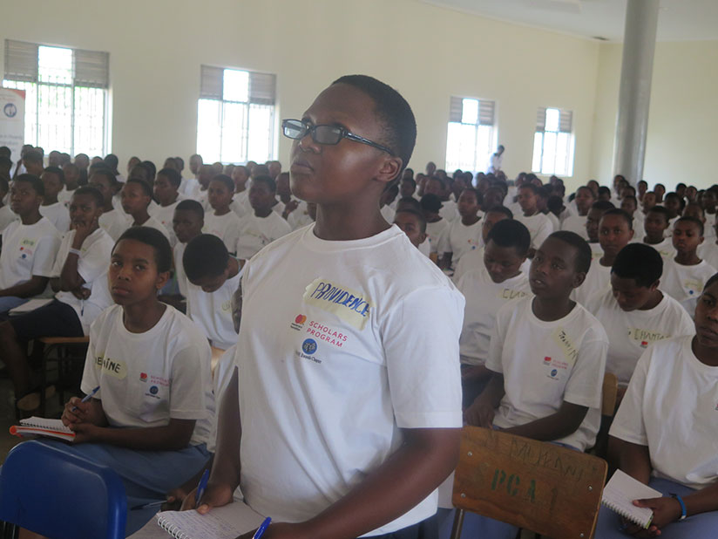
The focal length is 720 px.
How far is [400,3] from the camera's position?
1518 cm

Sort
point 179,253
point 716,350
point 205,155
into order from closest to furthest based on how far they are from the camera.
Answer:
point 716,350 → point 179,253 → point 205,155

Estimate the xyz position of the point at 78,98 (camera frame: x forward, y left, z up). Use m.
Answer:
(11.62, 4.51, 2.74)

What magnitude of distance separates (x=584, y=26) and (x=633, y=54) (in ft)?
18.9

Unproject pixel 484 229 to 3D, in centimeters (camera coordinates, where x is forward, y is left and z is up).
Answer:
(543, -95, 30)

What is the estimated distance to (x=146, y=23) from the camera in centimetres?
1196

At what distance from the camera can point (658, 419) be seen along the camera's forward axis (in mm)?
2281

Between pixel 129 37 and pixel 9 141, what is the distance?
11.6 feet

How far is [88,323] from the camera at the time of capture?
13.8 ft

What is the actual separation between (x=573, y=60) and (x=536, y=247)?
45.9 ft

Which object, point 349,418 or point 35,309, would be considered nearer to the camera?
point 349,418

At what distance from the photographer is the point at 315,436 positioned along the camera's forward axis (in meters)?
1.16

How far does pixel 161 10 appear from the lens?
12086mm

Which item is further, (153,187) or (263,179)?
(153,187)

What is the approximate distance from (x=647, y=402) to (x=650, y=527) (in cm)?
45

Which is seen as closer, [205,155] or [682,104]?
[205,155]

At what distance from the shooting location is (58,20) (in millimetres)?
11062

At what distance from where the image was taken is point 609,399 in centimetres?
268

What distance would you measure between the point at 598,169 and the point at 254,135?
10730mm

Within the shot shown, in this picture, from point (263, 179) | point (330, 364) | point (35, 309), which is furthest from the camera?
point (263, 179)

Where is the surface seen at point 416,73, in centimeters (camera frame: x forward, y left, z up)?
(1588, -126, 430)

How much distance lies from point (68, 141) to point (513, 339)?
10.5 meters

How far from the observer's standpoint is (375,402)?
1.15 m
